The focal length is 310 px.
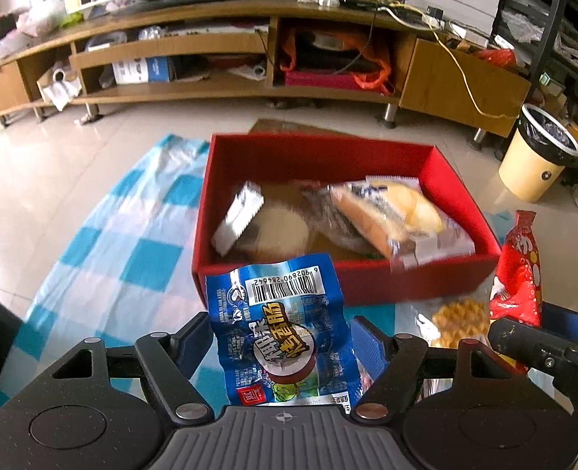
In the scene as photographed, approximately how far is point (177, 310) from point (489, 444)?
26.6 centimetres

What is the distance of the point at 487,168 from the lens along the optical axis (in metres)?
0.927

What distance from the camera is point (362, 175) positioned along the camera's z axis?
0.383 m

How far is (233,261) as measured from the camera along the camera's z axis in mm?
259

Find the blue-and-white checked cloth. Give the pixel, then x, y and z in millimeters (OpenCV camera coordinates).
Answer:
(113, 260), at (-188, 26, 289)

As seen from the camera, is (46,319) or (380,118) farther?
(380,118)

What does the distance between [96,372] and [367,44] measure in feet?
3.285

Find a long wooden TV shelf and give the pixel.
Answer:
[223, 56]

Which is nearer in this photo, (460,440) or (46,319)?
(460,440)

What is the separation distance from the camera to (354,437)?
0.050 meters

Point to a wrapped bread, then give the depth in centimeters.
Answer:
(395, 215), 27.2 centimeters

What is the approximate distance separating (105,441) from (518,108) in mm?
1155

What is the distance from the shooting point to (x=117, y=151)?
860 mm

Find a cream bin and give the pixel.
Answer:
(540, 154)

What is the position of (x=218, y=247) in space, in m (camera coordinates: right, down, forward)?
(-0.059, 0.010, 0.253)

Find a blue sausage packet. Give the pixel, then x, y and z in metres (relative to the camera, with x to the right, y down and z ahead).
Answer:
[284,330], at (-0.002, 0.045, 0.141)

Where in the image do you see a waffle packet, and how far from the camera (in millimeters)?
(454, 322), 249 millimeters

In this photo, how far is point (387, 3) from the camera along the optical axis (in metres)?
0.742

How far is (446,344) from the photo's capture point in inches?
9.28

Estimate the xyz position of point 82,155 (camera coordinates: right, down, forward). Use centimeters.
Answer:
(-70.7, -28.4, 85.4)

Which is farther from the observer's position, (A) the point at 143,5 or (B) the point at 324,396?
(A) the point at 143,5

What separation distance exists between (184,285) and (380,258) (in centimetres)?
19.0

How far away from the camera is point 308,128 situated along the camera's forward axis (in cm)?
52.5
